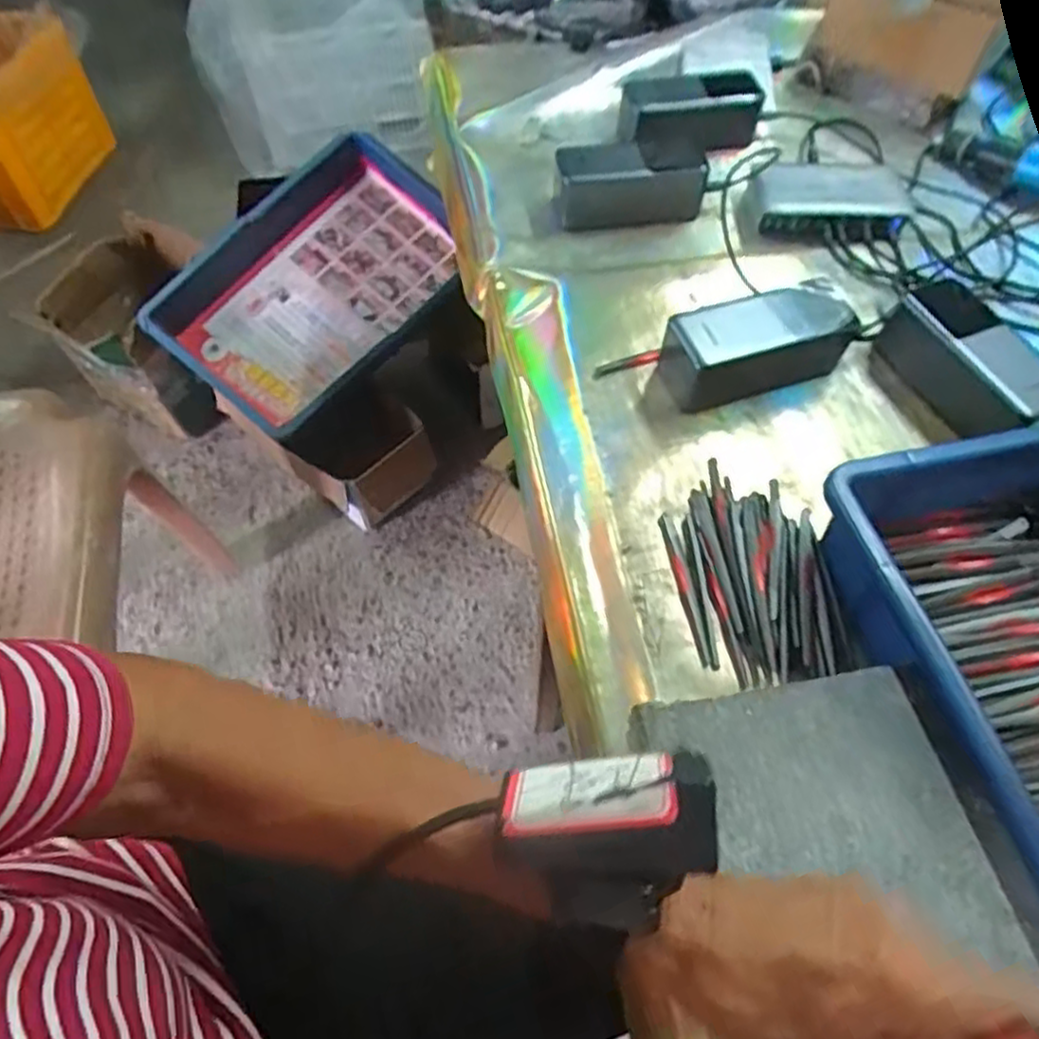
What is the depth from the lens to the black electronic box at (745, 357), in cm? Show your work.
Opposite edges: (656, 371), (858, 317)
Actual span across the line of sight ≈ 14.8 cm
Apparent span = √((858 - 656)² + (371 - 317)²) = 209 px
Focal length ≈ 730 px
Distance from the camera = focal length · actual span / apparent span = 730 · 14.8 / 209 = 51.7 cm
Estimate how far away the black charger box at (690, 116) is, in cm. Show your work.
Opposite edges: (618, 120), (762, 106)
Actual span across the line of sight ≈ 13.3 cm
Apparent span = √((762 - 618)² + (120 - 106)²) = 145 px
Distance from the camera = focal length · actual span / apparent span = 730 · 13.3 / 145 = 67.0 cm
